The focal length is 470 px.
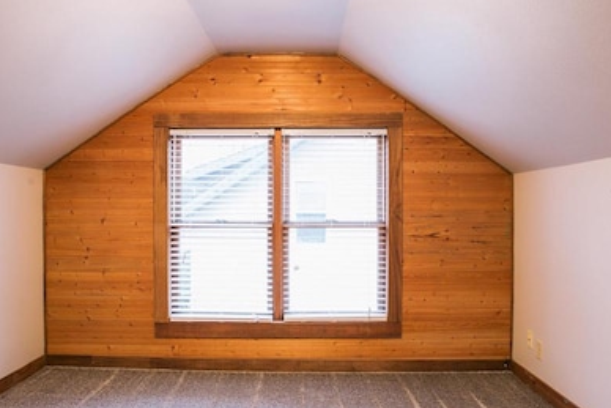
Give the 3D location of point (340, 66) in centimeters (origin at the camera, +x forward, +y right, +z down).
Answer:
(374, 28, -107)

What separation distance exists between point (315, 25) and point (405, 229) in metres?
1.64

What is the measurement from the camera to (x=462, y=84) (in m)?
2.89

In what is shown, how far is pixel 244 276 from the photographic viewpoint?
3.76m

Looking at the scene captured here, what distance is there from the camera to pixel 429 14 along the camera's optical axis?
2401mm

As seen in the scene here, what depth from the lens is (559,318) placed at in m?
3.01

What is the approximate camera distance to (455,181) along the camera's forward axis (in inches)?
146

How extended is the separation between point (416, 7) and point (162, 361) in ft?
10.0

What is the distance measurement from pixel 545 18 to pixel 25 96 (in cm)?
268

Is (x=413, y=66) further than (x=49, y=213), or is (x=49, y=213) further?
(x=49, y=213)

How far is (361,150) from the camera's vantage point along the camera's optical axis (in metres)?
3.78

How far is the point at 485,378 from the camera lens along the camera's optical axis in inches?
137

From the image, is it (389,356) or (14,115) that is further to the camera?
(389,356)

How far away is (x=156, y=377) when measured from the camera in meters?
3.49

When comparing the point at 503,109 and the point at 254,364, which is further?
the point at 254,364

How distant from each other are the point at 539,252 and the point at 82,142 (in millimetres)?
3531

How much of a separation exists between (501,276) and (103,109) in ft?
10.7

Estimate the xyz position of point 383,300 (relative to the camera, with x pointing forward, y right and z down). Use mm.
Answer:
(3726, 619, 768)

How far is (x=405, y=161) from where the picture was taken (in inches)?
146

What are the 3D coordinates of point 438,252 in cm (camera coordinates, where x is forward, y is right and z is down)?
(368, 104, 39)

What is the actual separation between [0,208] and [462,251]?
3386mm
